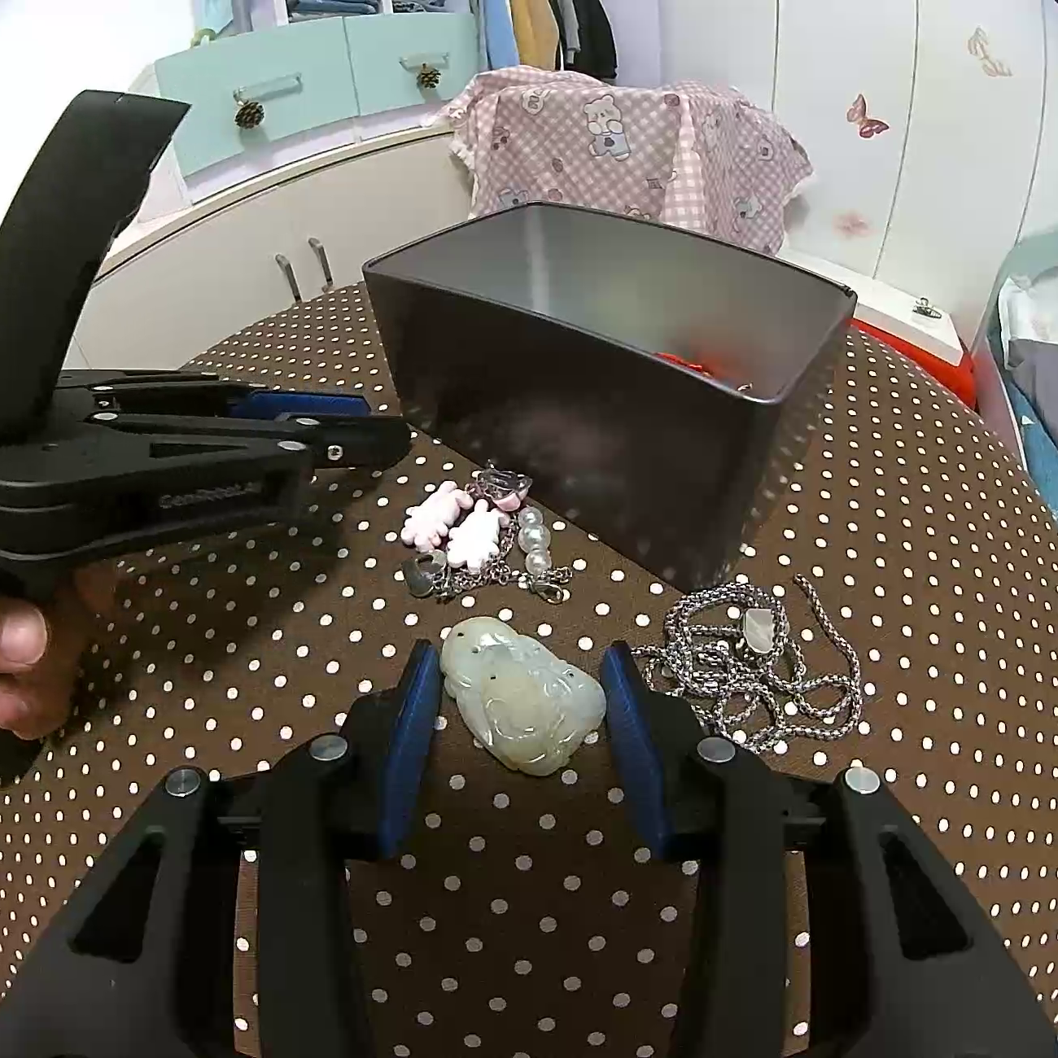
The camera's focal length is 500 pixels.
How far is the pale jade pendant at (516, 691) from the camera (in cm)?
11.9
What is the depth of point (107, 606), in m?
0.147
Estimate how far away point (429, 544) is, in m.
0.151
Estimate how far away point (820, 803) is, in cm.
6.3
